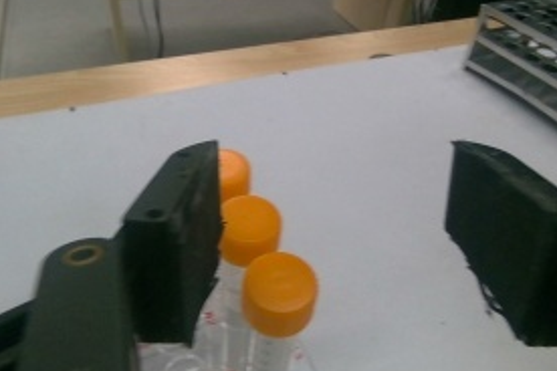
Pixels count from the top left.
- the orange cap at pixel (279, 283) width, estimated: 19 mm
- measured depth of the orange-capped tube at pixel (235, 172): 150 mm
